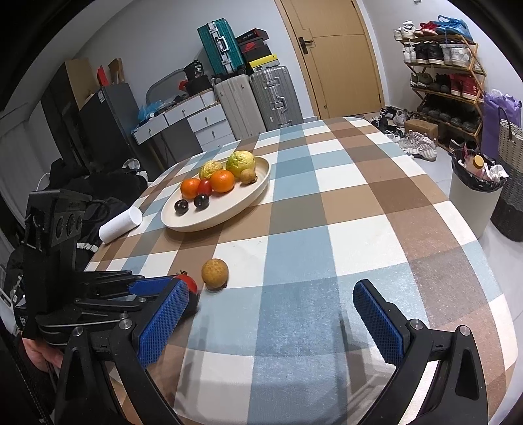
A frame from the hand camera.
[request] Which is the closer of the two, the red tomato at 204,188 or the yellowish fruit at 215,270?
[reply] yellowish fruit
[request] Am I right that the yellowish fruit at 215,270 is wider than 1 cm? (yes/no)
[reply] Yes
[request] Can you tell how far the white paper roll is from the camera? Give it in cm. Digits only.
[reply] 34.4
